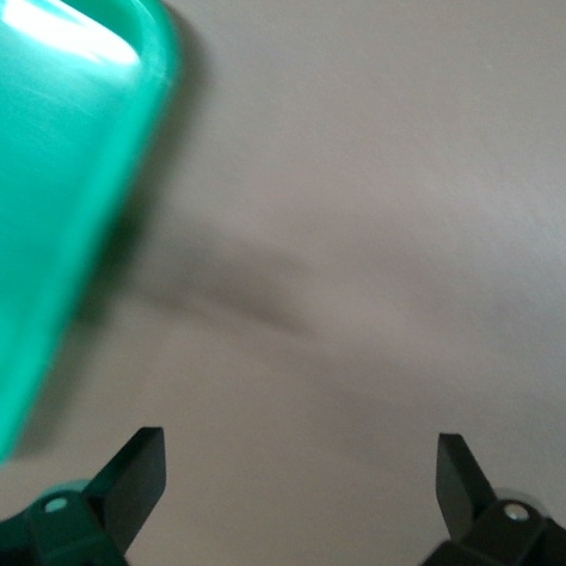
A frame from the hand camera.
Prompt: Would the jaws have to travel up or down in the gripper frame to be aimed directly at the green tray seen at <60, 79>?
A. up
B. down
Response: A

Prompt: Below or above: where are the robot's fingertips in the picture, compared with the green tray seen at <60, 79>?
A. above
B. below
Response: B

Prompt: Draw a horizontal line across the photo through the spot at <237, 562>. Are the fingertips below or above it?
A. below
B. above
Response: B

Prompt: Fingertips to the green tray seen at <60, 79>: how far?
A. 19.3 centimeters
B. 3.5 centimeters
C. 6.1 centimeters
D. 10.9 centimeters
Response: A

